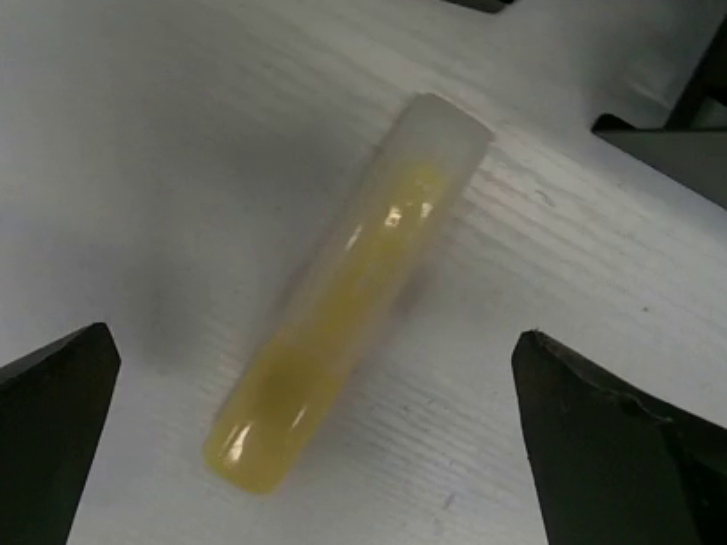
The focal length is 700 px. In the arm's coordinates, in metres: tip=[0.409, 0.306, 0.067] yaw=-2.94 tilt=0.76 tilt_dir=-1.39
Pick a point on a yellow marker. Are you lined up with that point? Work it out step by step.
Yellow marker: at (343, 300)
Going straight down, the gripper lands at: (316, 319)
Offset right in the picture ≈ 0.007 m
Offset up in the picture ≈ 0.006 m
Picture right, in the arm's axes = (cos(yaw), sin(yaw)) = (cos(-2.94), sin(-2.94)) = (-0.980, -0.200)
Picture up, in the arm's axes = (-sin(yaw), cos(yaw)) = (0.200, -0.980)
Move = offset right * picture right + offset up * picture up = 0.007 * (-0.980, -0.200) + 0.006 * (0.200, -0.980) = (-0.006, -0.007) m
New position = tip + move = (0.409, 0.306) + (-0.006, -0.007) = (0.403, 0.299) m
Length of the move = sqrt((-0.006)^2 + (-0.007)^2) = 0.009 m
Lined up (within 0.02 m)? 0.009 < 0.02, so yes
